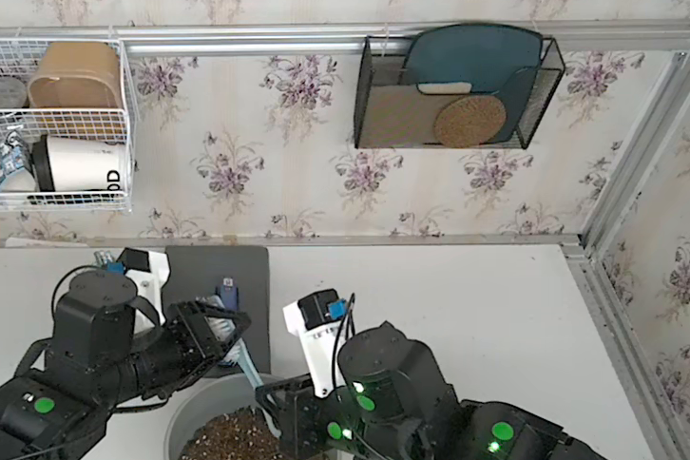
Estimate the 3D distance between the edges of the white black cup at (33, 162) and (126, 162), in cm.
12.3
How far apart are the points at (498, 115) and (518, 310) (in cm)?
32.6
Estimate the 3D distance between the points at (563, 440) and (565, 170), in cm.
80.7
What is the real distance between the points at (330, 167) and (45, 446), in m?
0.789
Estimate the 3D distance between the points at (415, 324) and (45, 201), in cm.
60.1
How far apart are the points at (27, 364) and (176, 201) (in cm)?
66.8
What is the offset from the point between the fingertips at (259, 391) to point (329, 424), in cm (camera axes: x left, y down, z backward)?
-5.8, 1.6, 10.6
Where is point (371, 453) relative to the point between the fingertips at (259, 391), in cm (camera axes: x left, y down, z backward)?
-8.9, 3.6, 13.4
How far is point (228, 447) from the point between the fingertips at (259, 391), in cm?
18.3
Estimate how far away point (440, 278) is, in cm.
119.6
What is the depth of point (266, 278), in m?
1.156
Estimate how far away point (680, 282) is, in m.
1.069
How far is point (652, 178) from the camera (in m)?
1.128
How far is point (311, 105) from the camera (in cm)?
108.4
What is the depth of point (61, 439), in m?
0.532
